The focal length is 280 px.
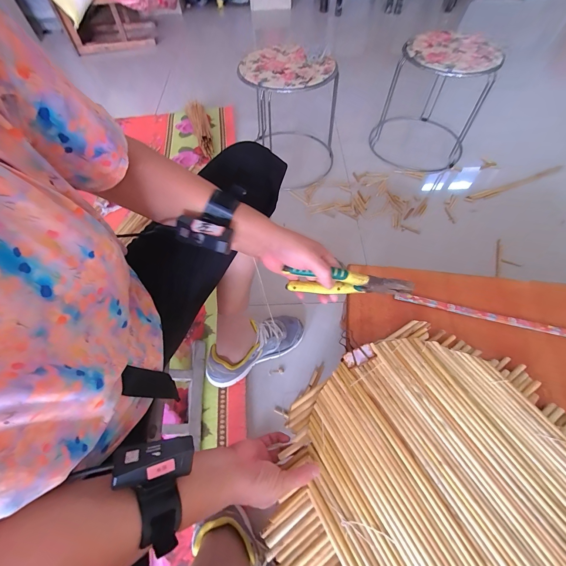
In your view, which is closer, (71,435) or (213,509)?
(71,435)

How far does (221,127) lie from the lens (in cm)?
125.9

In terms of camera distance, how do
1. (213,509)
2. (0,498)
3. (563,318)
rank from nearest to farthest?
(0,498) < (213,509) < (563,318)

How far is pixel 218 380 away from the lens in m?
0.633

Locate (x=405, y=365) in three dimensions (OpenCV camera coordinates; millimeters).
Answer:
(191, 129, 439)

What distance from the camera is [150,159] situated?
34.1cm

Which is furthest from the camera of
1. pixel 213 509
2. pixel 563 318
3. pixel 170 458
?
pixel 563 318

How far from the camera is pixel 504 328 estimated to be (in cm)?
49.0

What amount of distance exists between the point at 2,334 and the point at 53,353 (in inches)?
1.77

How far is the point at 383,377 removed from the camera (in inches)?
16.94

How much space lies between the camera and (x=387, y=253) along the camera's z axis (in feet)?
3.105

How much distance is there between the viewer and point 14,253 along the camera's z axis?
186mm

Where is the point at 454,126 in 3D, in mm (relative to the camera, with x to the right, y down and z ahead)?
(724, -658, 1183)

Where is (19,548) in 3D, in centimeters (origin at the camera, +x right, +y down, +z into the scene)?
(-19.4, 19.6, 20.7)

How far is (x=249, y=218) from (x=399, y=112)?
4.243 feet

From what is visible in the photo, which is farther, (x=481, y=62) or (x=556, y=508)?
(x=481, y=62)

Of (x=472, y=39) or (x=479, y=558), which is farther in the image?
(x=472, y=39)

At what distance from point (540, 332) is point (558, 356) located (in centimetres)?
4.4

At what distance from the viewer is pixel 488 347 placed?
1.579ft

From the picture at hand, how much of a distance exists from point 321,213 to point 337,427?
73.4 cm

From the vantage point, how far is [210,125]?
122.4 centimetres

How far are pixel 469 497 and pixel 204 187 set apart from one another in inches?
20.42

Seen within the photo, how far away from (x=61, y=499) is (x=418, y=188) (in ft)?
4.127
